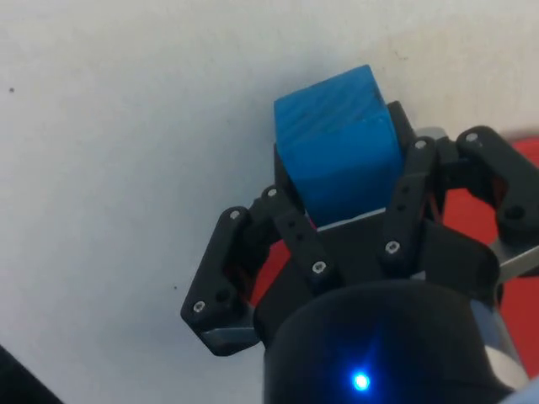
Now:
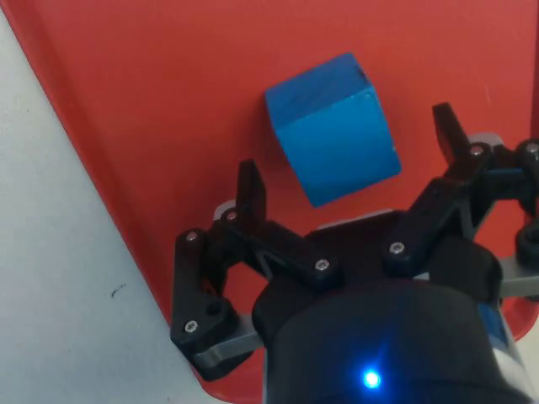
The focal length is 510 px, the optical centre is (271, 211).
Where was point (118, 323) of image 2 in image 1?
out of view
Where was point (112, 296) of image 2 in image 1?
out of view
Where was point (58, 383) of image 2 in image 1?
out of view
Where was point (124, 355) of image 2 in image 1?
out of view
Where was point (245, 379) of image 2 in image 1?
out of view
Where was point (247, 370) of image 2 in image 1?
out of view
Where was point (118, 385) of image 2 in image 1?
out of view
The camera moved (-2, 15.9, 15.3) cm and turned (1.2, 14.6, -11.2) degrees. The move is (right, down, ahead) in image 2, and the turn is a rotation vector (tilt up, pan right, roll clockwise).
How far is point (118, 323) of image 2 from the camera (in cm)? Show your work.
Same point in image 1: out of view, so can't triangulate
Depth by eye ~ 36.4 cm
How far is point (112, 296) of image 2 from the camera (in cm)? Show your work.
Same point in image 1: out of view, so can't triangulate
Depth by eye ~ 34.9 cm
